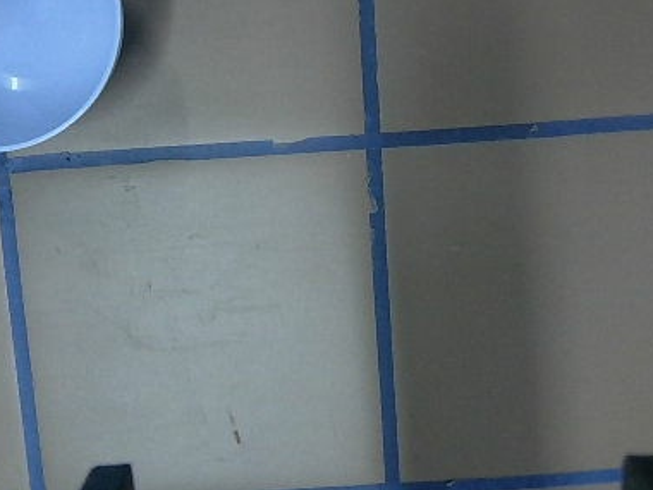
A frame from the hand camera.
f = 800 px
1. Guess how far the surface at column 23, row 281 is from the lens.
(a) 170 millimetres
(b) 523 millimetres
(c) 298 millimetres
b
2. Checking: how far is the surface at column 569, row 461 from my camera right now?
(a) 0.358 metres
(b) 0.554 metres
b
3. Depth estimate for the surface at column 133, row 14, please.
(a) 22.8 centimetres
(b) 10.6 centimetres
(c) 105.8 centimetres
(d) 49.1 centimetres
d
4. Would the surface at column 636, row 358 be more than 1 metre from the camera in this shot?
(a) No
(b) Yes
a
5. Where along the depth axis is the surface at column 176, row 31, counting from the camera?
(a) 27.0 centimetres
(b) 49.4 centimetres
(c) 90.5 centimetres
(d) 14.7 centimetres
b
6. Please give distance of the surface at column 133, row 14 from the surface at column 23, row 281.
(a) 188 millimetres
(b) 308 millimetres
a
